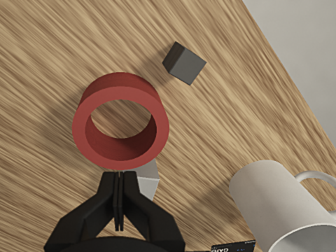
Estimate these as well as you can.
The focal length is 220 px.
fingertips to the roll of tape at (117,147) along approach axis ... 12 cm.
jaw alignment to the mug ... Right by 19 cm, then down by 11 cm.
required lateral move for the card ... Right.
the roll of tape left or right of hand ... Left.
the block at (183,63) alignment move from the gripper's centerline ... Right by 6 cm, then up by 5 cm.
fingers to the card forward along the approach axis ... 14 cm.
